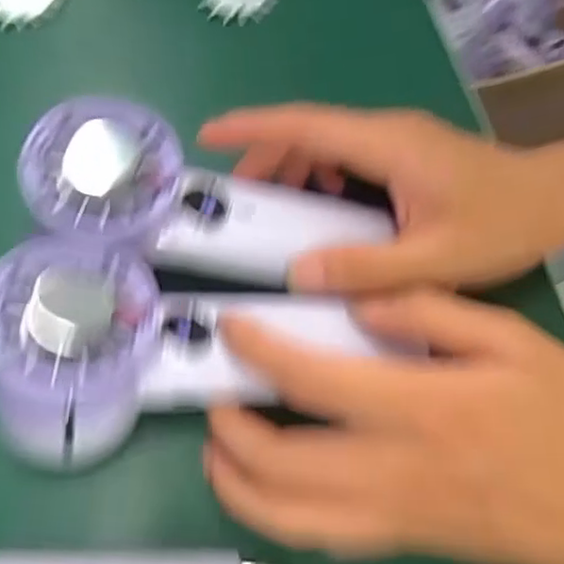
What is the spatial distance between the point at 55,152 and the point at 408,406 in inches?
6.65

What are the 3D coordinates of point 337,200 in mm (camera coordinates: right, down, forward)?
(24, -38, 308)

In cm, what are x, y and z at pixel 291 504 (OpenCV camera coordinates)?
(0.3, 8.1, 24.7)

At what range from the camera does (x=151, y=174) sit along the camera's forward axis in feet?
0.89

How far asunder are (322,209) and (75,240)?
0.11 m

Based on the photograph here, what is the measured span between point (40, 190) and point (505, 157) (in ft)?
0.67

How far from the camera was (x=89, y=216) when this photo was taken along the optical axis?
0.26 m

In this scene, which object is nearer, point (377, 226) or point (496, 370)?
point (496, 370)

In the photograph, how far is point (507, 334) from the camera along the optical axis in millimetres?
254

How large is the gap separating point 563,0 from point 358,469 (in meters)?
1.00

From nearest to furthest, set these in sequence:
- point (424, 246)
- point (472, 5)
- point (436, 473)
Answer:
point (436, 473) → point (424, 246) → point (472, 5)

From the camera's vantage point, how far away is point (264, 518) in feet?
0.82

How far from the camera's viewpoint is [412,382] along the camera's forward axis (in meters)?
0.23

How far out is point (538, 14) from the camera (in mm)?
1020

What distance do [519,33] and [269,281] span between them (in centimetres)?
88.5

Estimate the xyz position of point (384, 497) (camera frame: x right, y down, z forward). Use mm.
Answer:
(35, 75, 240)

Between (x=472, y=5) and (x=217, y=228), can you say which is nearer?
(x=217, y=228)

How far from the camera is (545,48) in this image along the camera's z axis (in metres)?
1.03

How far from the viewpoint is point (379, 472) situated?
0.24 metres

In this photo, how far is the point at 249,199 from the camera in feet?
0.96

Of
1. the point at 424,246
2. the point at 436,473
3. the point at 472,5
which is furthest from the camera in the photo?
the point at 472,5

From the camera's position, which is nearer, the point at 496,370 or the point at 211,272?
the point at 496,370

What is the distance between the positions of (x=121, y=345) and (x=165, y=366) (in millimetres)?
22
